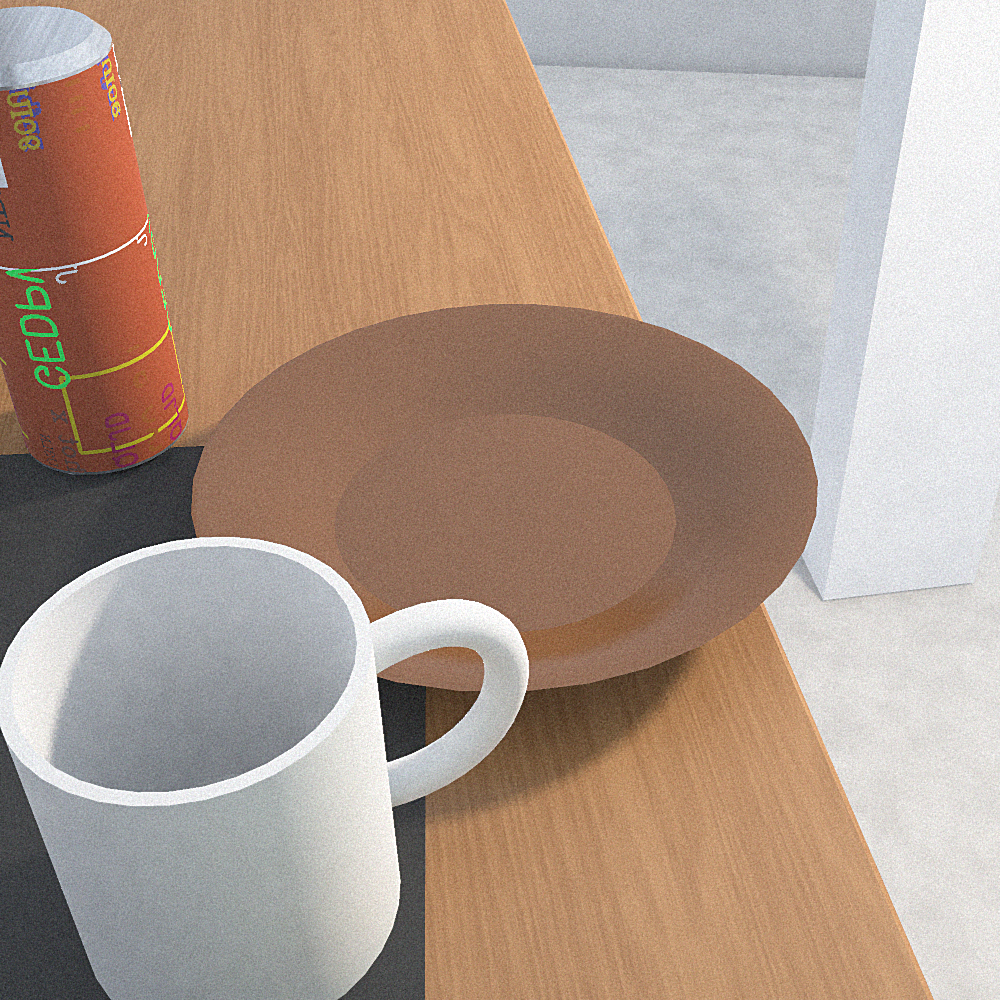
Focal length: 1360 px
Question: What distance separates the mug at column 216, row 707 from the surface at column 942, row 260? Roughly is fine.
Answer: About 1.23 meters, straight-line.

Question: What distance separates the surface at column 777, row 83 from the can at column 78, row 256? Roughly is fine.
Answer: About 2.80 meters, straight-line.

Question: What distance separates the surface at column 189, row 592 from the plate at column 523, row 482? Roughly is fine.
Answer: About 0.15 meters, straight-line.

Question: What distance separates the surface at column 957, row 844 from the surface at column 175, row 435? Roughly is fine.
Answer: About 1.18 meters, straight-line.

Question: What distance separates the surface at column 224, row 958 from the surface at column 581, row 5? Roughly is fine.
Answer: About 2.95 meters, straight-line.

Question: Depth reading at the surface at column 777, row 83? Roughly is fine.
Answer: I'd say 2.95 meters.

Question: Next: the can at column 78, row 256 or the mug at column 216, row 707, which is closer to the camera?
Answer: Going with the mug.

